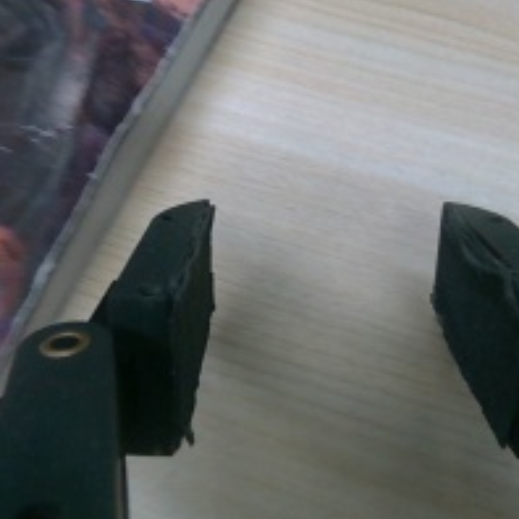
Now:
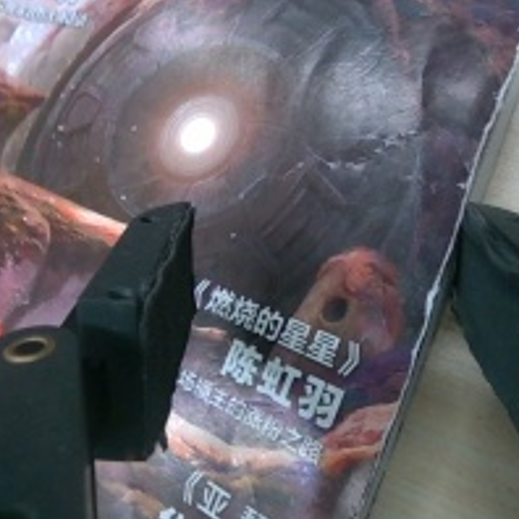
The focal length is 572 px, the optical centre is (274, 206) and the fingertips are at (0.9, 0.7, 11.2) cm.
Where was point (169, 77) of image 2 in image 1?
out of view
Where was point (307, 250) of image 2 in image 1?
out of view
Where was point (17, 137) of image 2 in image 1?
out of view
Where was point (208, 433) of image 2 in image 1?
out of view
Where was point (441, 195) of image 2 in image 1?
[74, 182]
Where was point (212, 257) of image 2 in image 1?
out of view
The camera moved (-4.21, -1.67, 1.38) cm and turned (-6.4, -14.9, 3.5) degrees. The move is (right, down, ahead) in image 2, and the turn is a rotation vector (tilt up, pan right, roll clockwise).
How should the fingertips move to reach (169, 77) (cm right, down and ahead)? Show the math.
Same point in image 1: out of view, so can't triangulate
Depth by eye ≈ 14.7 cm
Right of the camera = (x − centre x) × depth / focal length = (169 − 274) × 14.7 / 572 = -2.7 cm
Down from the camera = (y − centre y) × depth / focal length = (77 − 206) × 14.7 / 572 = -3.3 cm
From the fingertips = (right, down, depth) − fingertips = (-2.7, -3.3, 14.7) − (0.9, 0.7, 11.2) = (-3.6, -4.0, 3.5) cm
Between the fingers? no
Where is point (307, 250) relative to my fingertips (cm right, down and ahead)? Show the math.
Same point in image 1: out of view, so can't triangulate
Depth by eye ≈ 11.7 cm
Right of the camera = (x − centre x) × depth / focal length = (307 − 274) × 11.7 / 572 = 0.7 cm
Down from the camera = (y − centre y) × depth / focal length = (250 − 206) × 11.7 / 572 = 0.9 cm
From the fingertips = (right, down, depth) − fingertips = (0.7, 0.9, 11.7) − (0.9, 0.7, 11.2) = (-0.2, 0.2, 0.5) cm
Between the fingers? yes
